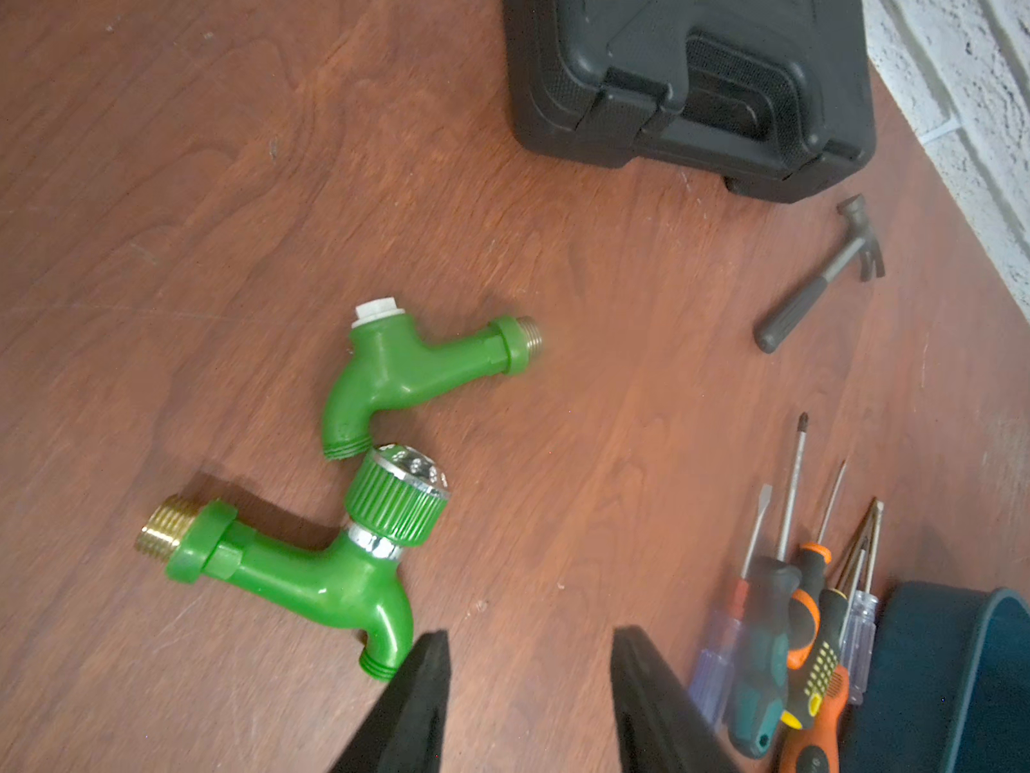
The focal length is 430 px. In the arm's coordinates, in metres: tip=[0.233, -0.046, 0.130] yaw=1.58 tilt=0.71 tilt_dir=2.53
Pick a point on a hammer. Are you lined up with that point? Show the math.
Hammer: at (782, 320)
Going straight down, the gripper lands at: (435, 538)
Offset right in the image ≈ 0.251 m
Offset up in the image ≈ 0.116 m
Image right, in the arm's axes = (cos(yaw), sin(yaw)) = (cos(1.58), sin(1.58)) = (-0.009, 1.000)
Image up, in the arm's axes = (-sin(yaw), cos(yaw)) = (-1.000, -0.009)
Move = offset right * image right + offset up * image up = 0.251 * (-0.009, 1.000) + 0.116 * (-1.000, -0.009) = (-0.118, 0.250) m
Target = tip + move = (0.233, -0.046) + (-0.118, 0.250) = (0.115, 0.204) m
Length of the move = sqrt((-0.118)^2 + 0.250^2) = 0.276 m
Lined up (within 0.02 m)? 0.276 >= 0.02, so no
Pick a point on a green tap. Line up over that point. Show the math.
Green tap: at (400, 372)
Going straight down, the gripper lands at: (435, 538)
Offset right in the image ≈ -0.015 m
Offset up in the image ≈ 0.065 m
Image right, in the arm's axes = (cos(yaw), sin(yaw)) = (cos(1.58), sin(1.58)) = (-0.009, 1.000)
Image up, in the arm's axes = (-sin(yaw), cos(yaw)) = (-1.000, -0.009)
Move = offset right * image right + offset up * image up = -0.015 * (-0.009, 1.000) + 0.065 * (-1.000, -0.009) = (-0.065, -0.016) m
Target = tip + move = (0.233, -0.046) + (-0.065, -0.016) = (0.168, -0.062) m
Length of the move = sqrt((-0.065)^2 + (-0.016)^2) = 0.067 m
Lined up before moving (within 0.02 m)? 0.067 >= 0.02, so no
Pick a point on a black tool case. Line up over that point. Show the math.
Black tool case: at (726, 87)
Going straight down, the gripper lands at: (435, 538)
Offset right in the image ≈ 0.156 m
Offset up in the image ≈ 0.224 m
Image right, in the arm's axes = (cos(yaw), sin(yaw)) = (cos(1.58), sin(1.58)) = (-0.009, 1.000)
Image up, in the arm's axes = (-sin(yaw), cos(yaw)) = (-1.000, -0.009)
Move = offset right * image right + offset up * image up = 0.156 * (-0.009, 1.000) + 0.224 * (-1.000, -0.009) = (-0.225, 0.154) m
Target = tip + move = (0.233, -0.046) + (-0.225, 0.154) = (0.008, 0.108) m
Length of the move = sqrt((-0.225)^2 + 0.154^2) = 0.273 m
Lined up before moving (within 0.02 m)? 0.273 >= 0.02, so no
